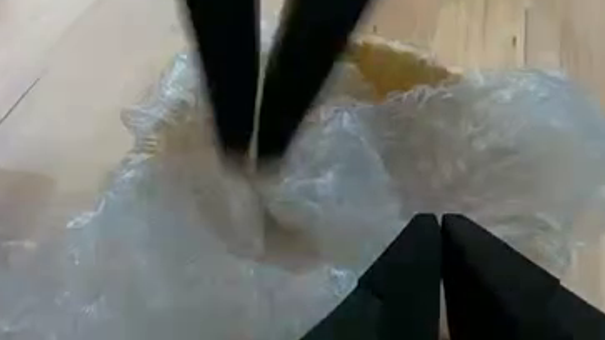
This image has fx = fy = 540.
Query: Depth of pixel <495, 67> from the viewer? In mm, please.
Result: Estimated at 279 millimeters.
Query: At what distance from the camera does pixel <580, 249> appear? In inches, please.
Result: Pixel <580, 249> sits about 8.3 inches away.
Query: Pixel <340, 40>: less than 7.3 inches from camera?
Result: Yes.
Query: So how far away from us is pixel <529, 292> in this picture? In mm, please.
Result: It's about 68 millimeters away.
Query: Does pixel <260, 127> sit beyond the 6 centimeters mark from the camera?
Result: Yes.
